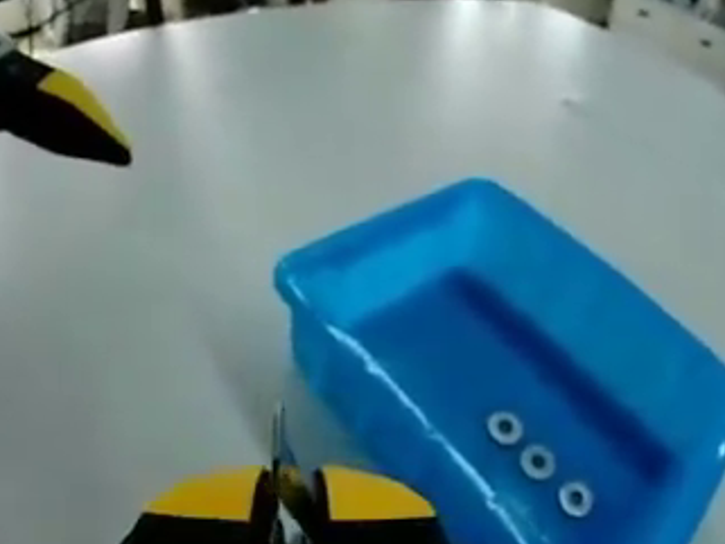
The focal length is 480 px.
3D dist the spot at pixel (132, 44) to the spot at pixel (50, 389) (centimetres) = 52.4
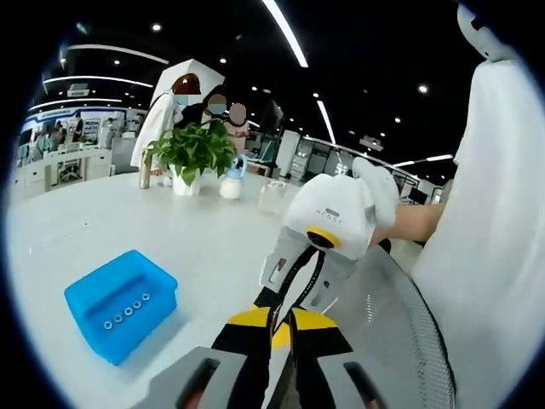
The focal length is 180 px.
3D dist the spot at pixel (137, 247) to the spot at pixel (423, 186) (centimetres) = 625.7
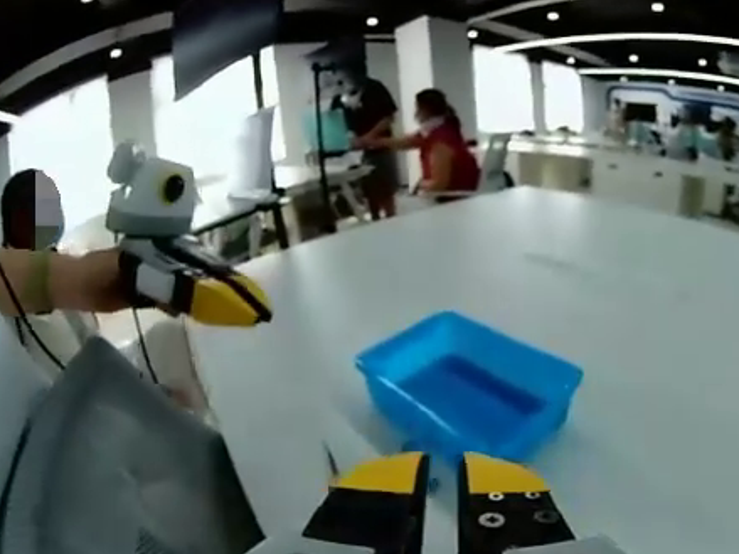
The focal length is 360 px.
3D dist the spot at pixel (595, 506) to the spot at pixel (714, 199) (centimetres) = 439.8
